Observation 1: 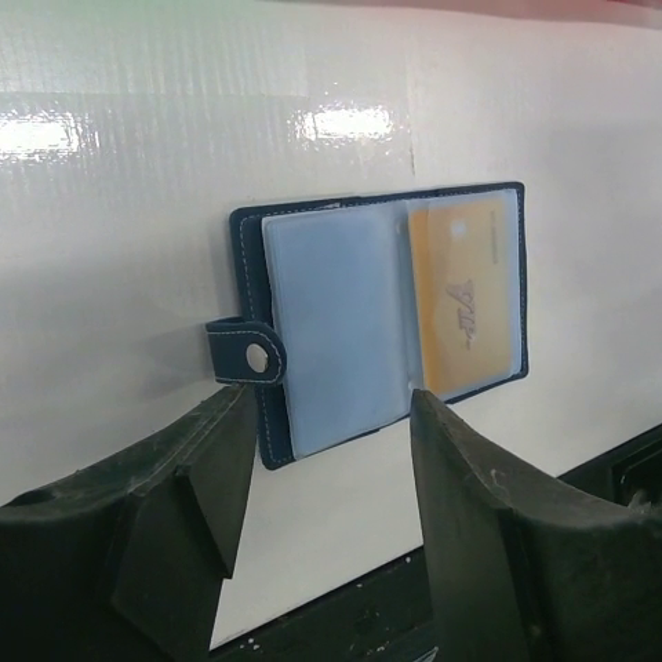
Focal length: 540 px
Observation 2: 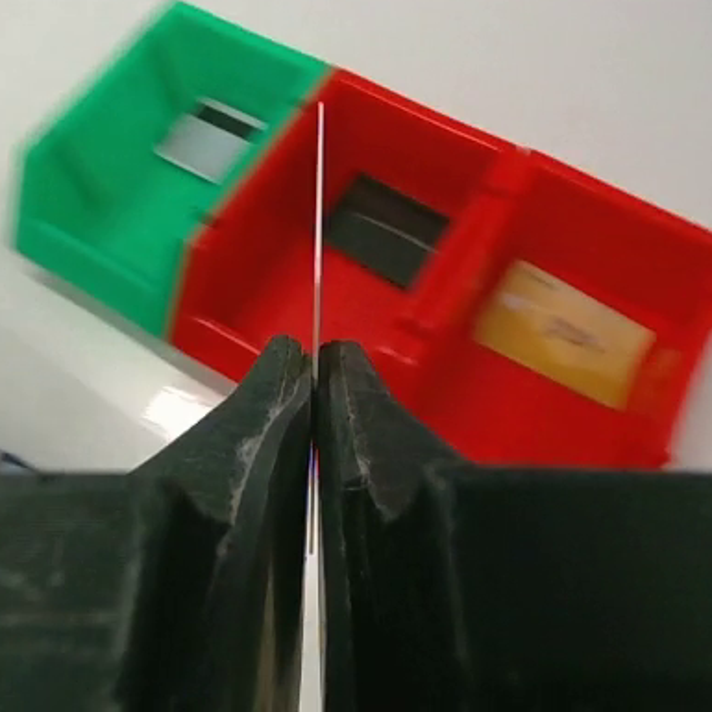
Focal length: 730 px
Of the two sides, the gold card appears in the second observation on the right.
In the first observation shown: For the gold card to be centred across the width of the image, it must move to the left.
